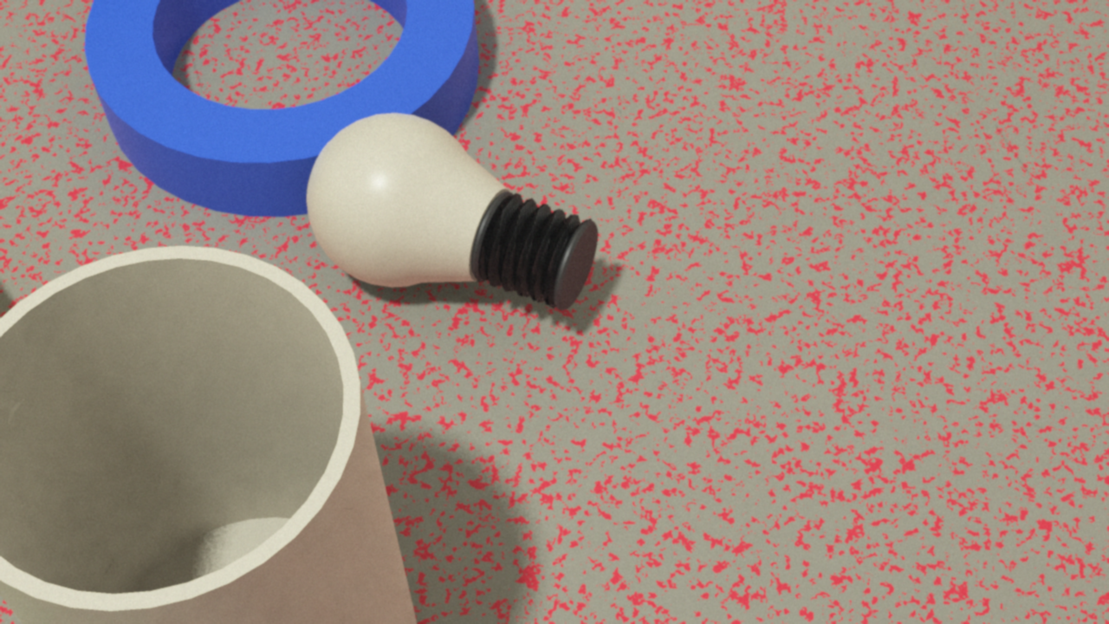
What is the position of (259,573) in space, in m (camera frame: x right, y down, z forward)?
(-0.050, 0.044, 0.256)

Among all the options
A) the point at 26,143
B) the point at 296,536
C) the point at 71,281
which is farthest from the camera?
the point at 26,143

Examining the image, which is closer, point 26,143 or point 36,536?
point 36,536

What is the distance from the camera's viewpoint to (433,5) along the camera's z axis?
0.455 metres

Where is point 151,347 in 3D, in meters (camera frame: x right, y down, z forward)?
(-0.083, 0.007, 0.314)

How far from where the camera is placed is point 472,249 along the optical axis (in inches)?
15.55

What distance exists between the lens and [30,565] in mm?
307

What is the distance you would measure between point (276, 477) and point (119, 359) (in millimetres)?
63

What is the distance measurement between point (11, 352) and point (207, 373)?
0.048m

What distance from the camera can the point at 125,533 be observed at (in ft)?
1.158

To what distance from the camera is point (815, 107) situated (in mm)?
461

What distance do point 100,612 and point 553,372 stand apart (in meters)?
0.177

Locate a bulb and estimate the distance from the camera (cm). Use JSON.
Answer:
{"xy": [438, 216], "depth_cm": 39.2}

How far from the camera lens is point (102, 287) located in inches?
11.58

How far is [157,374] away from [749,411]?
0.157m

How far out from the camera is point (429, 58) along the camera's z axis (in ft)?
1.452

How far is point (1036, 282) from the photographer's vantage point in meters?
0.421

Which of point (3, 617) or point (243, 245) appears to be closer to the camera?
point (3, 617)
